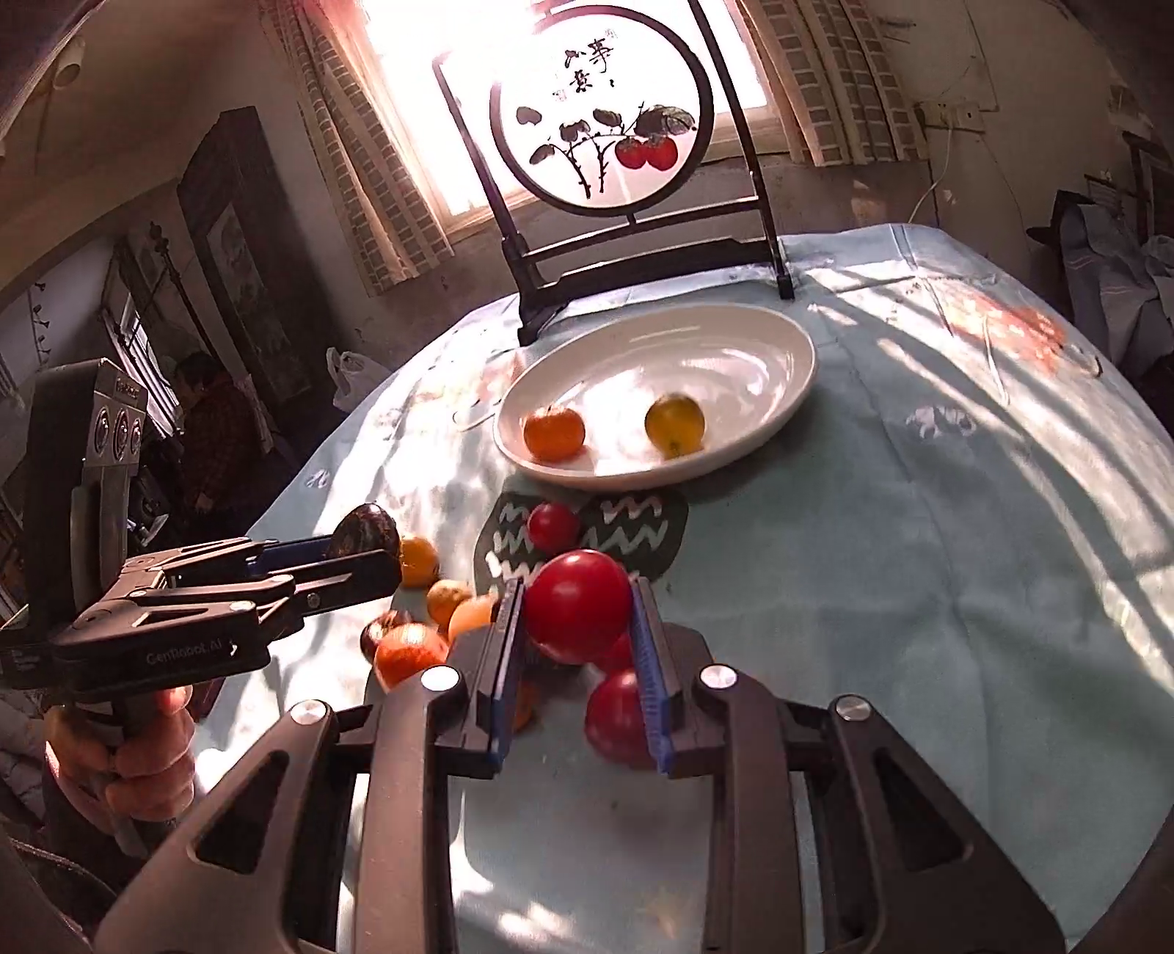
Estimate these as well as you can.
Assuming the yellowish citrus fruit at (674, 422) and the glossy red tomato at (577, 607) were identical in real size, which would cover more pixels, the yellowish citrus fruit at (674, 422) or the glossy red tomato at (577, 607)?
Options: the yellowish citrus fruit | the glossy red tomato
the glossy red tomato
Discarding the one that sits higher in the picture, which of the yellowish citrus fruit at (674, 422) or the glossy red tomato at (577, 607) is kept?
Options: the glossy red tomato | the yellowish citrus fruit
the glossy red tomato
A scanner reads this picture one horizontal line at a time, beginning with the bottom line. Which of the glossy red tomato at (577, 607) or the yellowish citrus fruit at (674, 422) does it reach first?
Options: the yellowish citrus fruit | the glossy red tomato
the glossy red tomato
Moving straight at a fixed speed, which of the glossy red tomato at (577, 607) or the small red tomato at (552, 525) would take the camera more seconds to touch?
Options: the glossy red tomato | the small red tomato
the small red tomato
